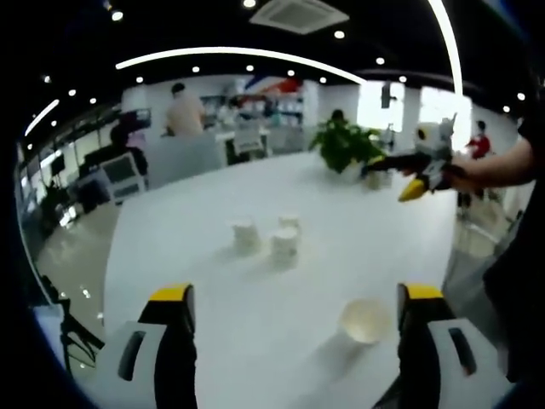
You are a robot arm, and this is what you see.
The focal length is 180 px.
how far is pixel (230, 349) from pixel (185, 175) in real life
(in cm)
103.2 centimeters
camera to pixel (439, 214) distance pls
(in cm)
60.6 centimeters
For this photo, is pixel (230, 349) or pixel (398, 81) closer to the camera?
pixel (230, 349)
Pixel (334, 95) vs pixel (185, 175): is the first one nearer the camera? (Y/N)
N
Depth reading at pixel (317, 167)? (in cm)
108.5 centimeters
